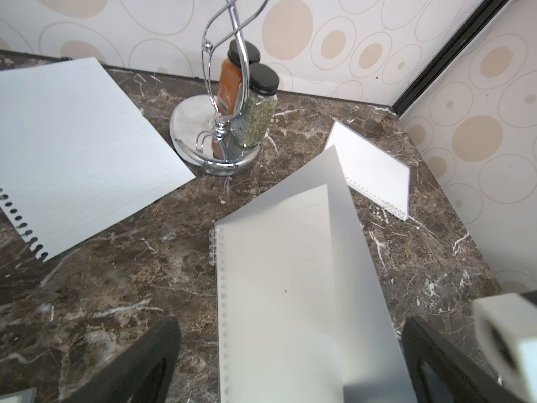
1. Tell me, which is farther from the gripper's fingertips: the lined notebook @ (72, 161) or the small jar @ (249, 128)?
the lined notebook
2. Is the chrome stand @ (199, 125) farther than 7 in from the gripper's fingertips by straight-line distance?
yes
